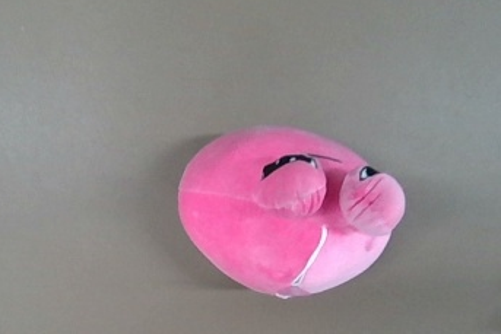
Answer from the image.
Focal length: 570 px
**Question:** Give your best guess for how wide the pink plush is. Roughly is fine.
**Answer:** about 7 inches

